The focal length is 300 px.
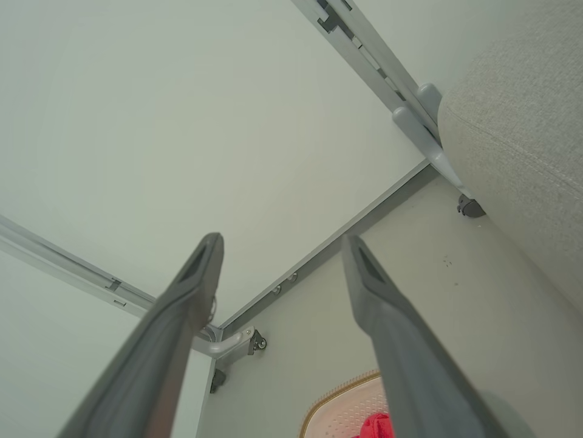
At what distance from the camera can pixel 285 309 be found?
3.335ft

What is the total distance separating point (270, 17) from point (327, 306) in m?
0.731

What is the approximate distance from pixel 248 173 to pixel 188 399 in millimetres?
702

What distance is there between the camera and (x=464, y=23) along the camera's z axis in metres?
0.622

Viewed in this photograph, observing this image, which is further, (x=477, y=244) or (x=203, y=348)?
(x=203, y=348)

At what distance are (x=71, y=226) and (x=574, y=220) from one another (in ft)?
3.550

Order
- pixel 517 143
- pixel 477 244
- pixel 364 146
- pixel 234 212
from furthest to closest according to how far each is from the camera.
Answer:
1. pixel 234 212
2. pixel 364 146
3. pixel 477 244
4. pixel 517 143

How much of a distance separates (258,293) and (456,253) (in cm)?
63.4

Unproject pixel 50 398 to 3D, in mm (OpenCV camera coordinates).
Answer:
(-563, 421, 642)

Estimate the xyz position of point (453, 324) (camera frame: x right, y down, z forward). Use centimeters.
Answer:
(30.3, 19.8, 57.7)

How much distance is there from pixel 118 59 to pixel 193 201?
0.380 meters

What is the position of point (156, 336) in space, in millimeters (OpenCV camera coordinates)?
(-32, 28, 69)

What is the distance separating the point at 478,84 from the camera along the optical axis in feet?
1.198

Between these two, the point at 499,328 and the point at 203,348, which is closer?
the point at 499,328

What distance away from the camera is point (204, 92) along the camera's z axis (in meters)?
0.676

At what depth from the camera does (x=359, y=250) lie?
0.103 m

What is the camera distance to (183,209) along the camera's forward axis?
2.767 feet

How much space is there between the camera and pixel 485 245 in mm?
617

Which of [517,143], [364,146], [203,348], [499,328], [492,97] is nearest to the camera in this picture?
[517,143]

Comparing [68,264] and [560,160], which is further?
[68,264]

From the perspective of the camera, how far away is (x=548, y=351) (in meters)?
0.450

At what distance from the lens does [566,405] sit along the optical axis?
40.1 cm

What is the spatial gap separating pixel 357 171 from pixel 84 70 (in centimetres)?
69.3
